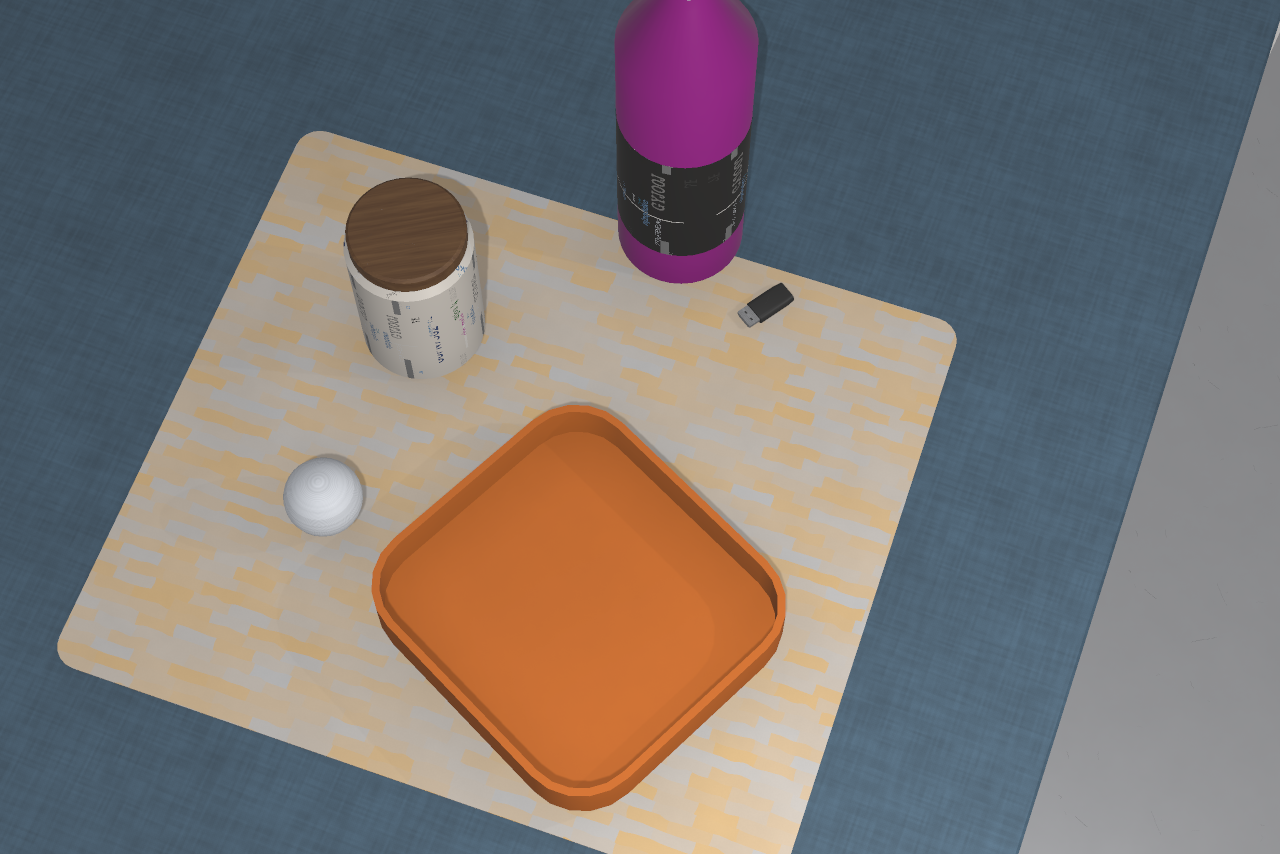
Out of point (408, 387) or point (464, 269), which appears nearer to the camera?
point (464, 269)

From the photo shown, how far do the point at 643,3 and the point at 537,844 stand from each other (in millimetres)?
522

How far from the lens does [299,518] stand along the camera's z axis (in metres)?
1.445

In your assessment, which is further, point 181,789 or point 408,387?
point 408,387

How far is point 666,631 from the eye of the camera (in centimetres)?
144.9

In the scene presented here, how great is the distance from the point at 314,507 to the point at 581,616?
0.186 m

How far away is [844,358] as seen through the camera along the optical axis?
1534 mm

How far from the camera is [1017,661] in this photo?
144.5 centimetres

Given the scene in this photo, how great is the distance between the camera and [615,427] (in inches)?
58.10

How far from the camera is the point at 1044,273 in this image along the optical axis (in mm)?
1563

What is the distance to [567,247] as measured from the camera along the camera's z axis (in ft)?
5.151

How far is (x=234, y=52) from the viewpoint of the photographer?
5.377ft

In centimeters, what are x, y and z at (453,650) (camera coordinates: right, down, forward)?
(-12.0, 14.4, 144.4)

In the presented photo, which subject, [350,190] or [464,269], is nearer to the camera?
[464,269]

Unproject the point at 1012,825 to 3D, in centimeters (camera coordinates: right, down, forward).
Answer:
(23.3, 25.0, 140.0)

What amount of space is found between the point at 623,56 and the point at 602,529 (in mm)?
318

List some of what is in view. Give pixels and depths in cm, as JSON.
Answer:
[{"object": "ball", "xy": [322, 497], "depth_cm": 143.8}, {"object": "tray", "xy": [579, 606], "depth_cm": 145.6}]

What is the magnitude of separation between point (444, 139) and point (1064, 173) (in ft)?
1.459
